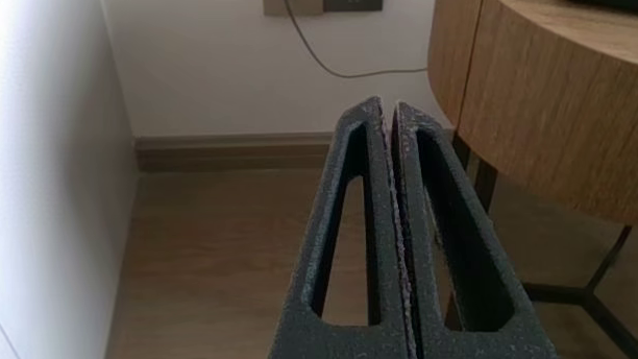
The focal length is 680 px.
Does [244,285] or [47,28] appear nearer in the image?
[47,28]

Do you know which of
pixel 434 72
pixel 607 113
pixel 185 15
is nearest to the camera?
pixel 607 113

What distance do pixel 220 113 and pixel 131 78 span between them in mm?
146

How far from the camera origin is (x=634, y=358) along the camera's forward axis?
0.902m

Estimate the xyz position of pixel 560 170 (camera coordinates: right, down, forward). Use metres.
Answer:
(0.194, -0.008, 0.542)

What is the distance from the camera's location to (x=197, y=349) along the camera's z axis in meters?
0.930

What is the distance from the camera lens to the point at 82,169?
81.7cm

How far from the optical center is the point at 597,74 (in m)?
0.468

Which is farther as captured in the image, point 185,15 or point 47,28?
point 185,15

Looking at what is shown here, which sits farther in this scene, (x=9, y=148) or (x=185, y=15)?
(x=185, y=15)

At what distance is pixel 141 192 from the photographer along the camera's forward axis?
1.104m

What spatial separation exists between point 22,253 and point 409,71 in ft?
2.062

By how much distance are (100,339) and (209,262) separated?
0.192 meters

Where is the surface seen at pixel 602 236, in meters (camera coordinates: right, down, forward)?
(0.460, 0.091, 1.096)

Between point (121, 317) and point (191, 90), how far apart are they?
345 mm

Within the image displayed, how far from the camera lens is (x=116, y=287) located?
3.215 ft

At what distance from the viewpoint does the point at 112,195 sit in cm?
95.2

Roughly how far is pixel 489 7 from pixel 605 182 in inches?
6.42

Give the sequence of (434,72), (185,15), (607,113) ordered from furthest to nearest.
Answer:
(185,15), (434,72), (607,113)

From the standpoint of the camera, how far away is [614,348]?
948 millimetres

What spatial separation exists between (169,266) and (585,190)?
654 mm

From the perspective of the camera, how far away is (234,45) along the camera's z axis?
3.193 feet

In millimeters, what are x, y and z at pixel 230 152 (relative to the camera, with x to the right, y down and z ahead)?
(-144, -45, 1121)
